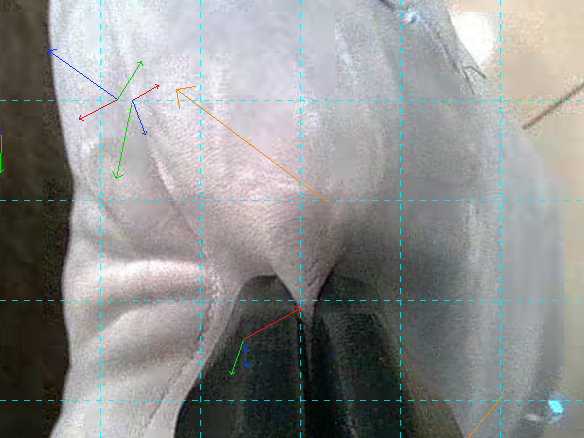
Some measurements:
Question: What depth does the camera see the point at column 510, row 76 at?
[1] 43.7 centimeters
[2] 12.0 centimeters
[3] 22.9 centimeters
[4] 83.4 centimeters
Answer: 1

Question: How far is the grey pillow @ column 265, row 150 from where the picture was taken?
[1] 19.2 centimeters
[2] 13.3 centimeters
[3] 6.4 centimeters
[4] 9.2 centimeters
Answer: 4

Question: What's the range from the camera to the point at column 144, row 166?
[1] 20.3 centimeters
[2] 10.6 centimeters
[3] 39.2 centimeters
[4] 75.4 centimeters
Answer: 2

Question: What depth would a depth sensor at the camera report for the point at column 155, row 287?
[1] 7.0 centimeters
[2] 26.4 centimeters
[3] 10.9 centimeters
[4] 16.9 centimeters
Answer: 3

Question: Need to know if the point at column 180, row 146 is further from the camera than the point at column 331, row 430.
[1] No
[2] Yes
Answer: 2

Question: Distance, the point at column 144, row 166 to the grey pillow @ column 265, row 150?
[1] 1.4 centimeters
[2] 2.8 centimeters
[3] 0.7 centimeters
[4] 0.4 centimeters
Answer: 2

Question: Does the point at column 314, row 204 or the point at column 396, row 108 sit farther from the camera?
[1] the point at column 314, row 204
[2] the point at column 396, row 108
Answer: 2

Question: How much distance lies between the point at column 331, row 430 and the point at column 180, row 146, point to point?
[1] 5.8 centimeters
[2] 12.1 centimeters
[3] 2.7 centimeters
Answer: 1

